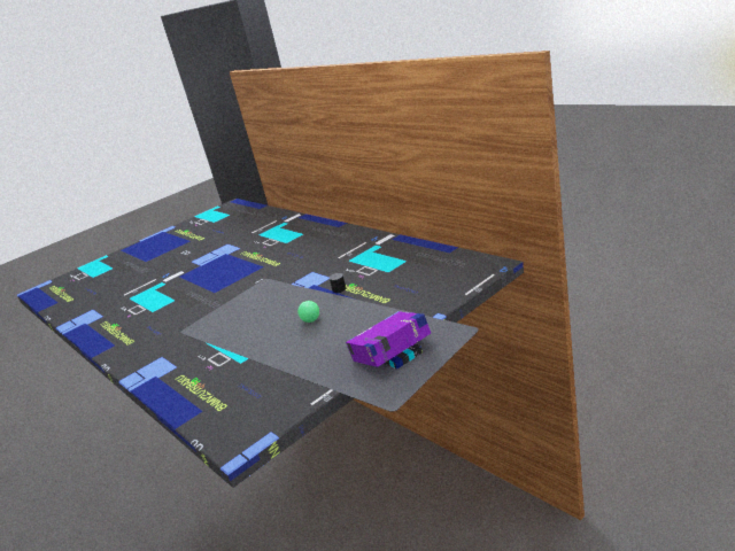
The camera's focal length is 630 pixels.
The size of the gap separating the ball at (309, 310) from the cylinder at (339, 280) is 9.1 centimetres.
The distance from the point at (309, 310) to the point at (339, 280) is 13.2 centimetres.
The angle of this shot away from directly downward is 64 degrees.
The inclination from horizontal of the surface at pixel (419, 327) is 75 degrees.
